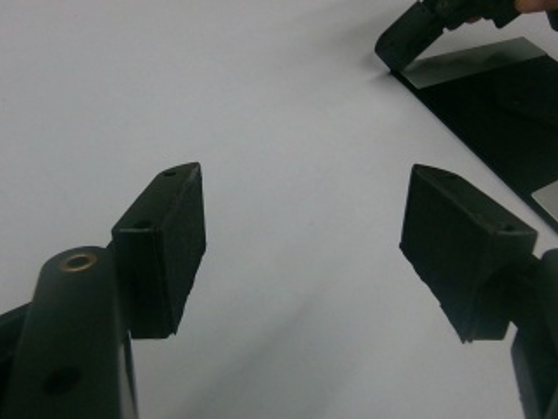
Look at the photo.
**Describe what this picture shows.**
Two black gripper fingers are held open above a plain pale surface, with a flat black and grey object at the upper right and a dark tool-like item touching its corner, next to what looks like part of a hand.

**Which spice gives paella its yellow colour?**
Saffron

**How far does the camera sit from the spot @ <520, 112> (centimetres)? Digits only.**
26.9

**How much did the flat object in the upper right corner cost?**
The photo doesn't show a price, so I can't tell what it cost.

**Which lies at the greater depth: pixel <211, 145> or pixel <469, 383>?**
pixel <211, 145>

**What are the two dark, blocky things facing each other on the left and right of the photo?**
They look like the black fingers of the gripper that the camera is on.

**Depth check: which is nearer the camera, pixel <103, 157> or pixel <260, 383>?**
pixel <260, 383>

